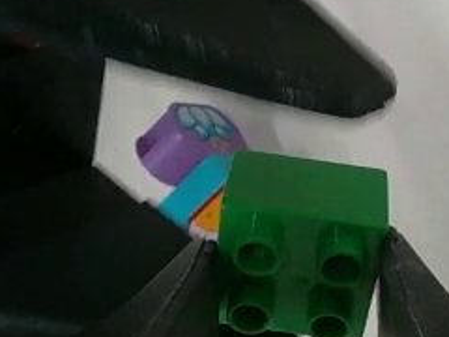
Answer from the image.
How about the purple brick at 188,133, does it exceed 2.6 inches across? nope
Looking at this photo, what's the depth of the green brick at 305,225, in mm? I'd say 137 millimeters.
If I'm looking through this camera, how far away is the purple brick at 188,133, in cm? It's roughly 41 centimeters from the lens.
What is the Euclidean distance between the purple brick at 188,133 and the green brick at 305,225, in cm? Roughly 29 centimeters.
